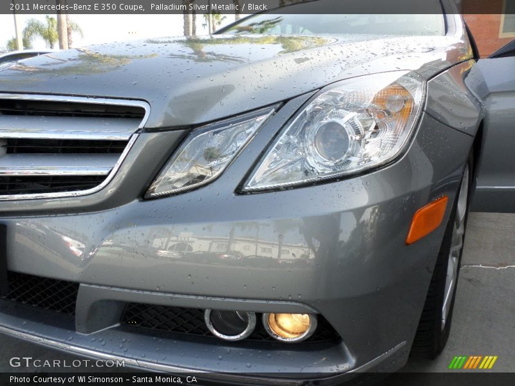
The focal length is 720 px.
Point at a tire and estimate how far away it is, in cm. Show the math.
Location: (444, 277)
Opposite edges: (427, 356), (471, 154)
Apparent span = sqrt((471 - 427)^2 + (356 - 154)^2) = 207 px
True span: about 48.7 cm
Distance from the camera = focal length * true span / apparent span = 720 * 48.7 / 207 = 169.4 cm
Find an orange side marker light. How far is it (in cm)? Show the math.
Location: (427, 220)
Opposite edges: (406, 244), (447, 196)
Apparent span = sqrt((447 - 406)^2 + (244 - 196)^2) = 63 px
True span: about 12.6 cm
Distance from the camera = focal length * true span / apparent span = 720 * 12.6 / 63 = 144.0 cm
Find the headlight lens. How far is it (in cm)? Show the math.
Location: (343, 132)
Opposite edges: (244, 187), (424, 84)
Apparent span = sqrt((424 - 244)^2 + (187 - 84)^2) = 207 px
True span: about 41.1 cm
Distance from the camera = focal length * true span / apparent span = 720 * 41.1 / 207 = 143.0 cm
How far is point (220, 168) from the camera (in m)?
1.42
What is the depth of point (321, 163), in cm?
140.6
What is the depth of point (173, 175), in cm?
144.3
